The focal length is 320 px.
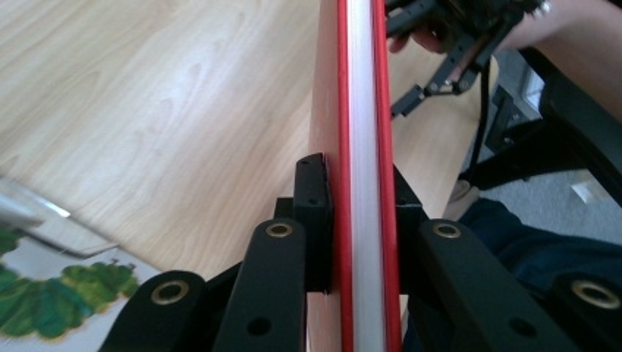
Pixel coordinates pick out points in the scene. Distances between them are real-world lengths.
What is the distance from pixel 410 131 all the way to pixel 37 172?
40.3cm

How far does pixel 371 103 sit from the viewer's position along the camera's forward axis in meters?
0.08

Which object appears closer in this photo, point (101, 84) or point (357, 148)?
point (357, 148)

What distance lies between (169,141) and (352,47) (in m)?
0.27

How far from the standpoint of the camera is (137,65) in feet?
1.02

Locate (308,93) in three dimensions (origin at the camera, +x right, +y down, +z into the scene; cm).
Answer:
(-0.2, -9.9, 37.9)

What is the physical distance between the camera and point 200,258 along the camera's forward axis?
0.996 ft

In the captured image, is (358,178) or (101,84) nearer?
(358,178)

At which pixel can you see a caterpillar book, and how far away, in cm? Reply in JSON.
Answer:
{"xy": [59, 308], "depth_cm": 19.3}

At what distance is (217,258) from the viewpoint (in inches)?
12.19

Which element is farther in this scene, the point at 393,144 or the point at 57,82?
the point at 393,144

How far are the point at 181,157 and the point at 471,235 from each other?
11.48 inches

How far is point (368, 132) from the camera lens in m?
0.08

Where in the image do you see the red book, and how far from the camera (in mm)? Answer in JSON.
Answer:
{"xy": [363, 110], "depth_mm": 81}

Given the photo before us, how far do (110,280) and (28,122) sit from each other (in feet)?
0.52

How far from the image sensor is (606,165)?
41.8 centimetres

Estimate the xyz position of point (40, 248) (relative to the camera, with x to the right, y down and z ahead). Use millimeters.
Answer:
(-188, 51, 220)

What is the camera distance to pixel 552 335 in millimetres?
47

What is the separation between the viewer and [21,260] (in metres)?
0.20
